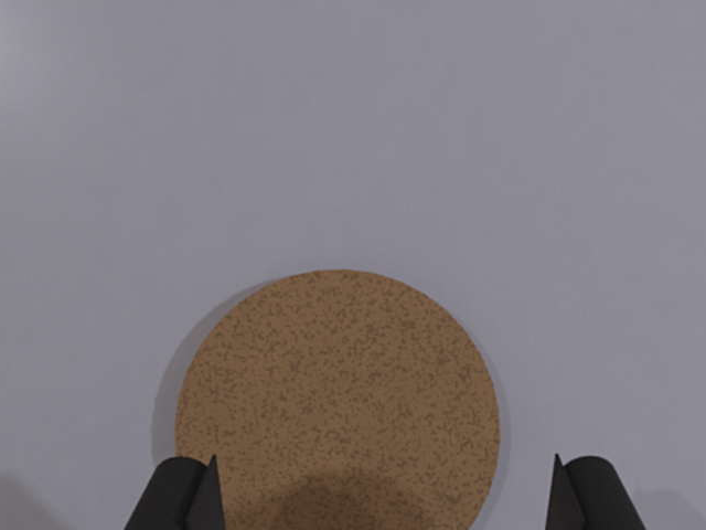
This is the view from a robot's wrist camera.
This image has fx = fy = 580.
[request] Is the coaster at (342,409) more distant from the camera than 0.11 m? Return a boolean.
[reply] True
